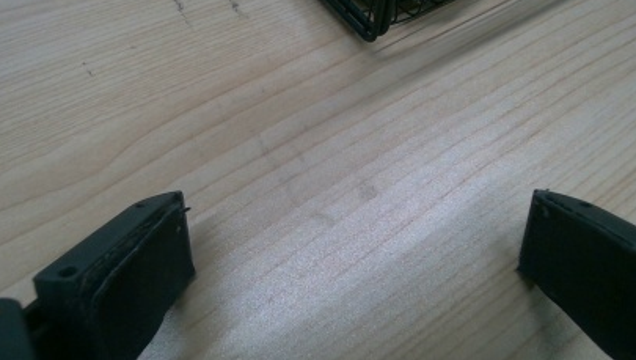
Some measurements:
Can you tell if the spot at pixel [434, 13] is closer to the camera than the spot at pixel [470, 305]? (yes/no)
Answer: No.
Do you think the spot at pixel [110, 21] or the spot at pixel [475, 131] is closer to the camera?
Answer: The spot at pixel [475, 131].
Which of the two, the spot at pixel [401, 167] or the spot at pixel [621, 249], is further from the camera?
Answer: The spot at pixel [401, 167].
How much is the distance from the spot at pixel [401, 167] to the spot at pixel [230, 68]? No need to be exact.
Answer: 75mm.
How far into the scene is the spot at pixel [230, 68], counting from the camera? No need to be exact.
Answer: 132mm.
